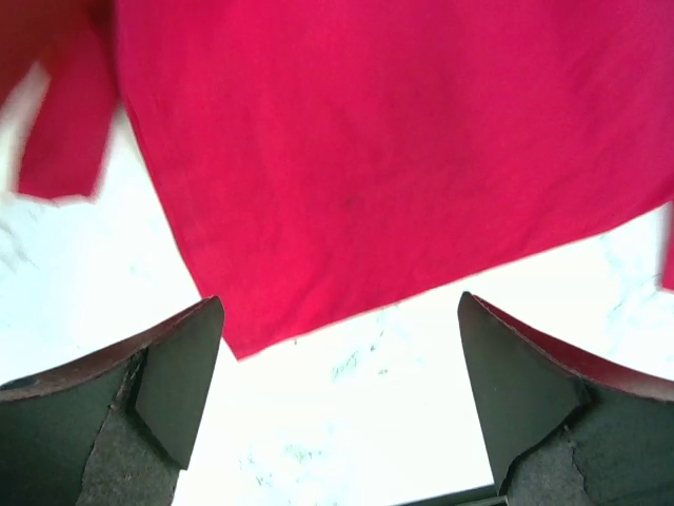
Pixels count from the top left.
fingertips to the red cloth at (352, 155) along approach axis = 0.200 metres
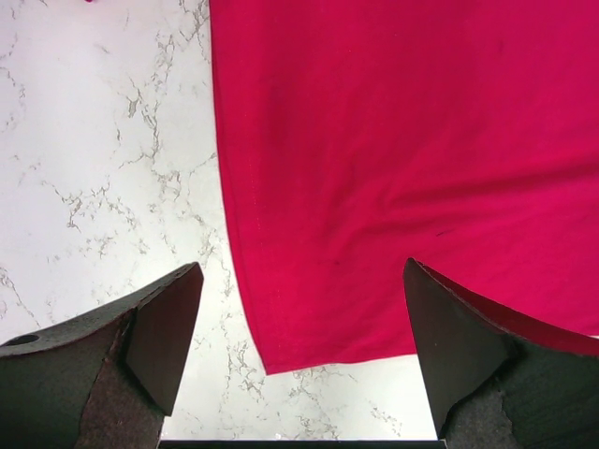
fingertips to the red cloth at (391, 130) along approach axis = 0.124 metres
